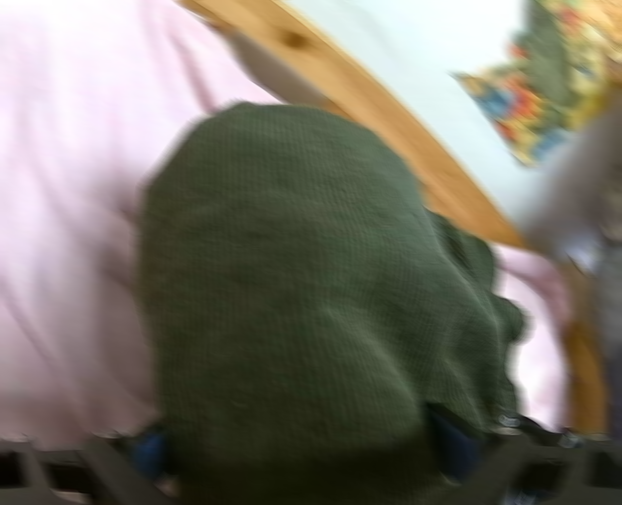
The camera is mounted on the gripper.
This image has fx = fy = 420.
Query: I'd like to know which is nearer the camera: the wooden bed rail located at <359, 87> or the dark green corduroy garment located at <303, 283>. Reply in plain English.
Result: The dark green corduroy garment is closer to the camera.
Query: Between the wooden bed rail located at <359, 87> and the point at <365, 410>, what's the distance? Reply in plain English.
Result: Estimated: 0.446 metres.
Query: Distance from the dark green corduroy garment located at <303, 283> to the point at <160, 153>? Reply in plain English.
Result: Roughly 0.251 metres.
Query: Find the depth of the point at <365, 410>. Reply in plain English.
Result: I'd say 0.107 metres.
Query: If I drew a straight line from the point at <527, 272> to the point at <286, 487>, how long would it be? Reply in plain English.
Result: My estimate is 0.678 metres.
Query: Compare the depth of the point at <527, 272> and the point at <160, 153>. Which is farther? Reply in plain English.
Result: The point at <527, 272> is further away.
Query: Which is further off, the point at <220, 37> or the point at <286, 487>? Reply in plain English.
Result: I'd go with the point at <220, 37>.
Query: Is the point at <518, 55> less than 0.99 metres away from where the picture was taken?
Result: yes
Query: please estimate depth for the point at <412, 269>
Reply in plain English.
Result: That's 0.131 metres.
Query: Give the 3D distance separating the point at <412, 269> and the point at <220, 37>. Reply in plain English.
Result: My estimate is 0.390 metres.
